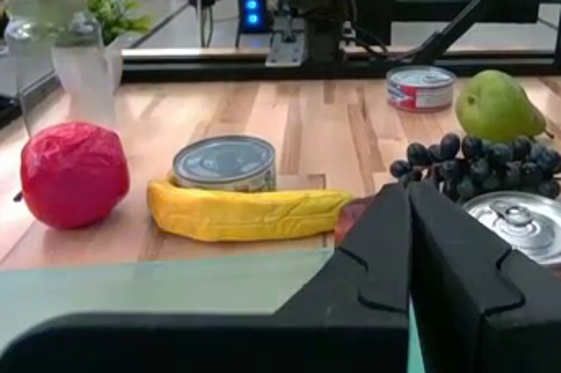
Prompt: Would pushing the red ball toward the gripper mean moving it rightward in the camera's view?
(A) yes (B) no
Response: (A)

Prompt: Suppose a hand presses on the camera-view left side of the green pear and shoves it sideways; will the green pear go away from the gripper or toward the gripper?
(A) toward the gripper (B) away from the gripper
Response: (B)

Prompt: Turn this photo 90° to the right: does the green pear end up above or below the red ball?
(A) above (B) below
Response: (B)

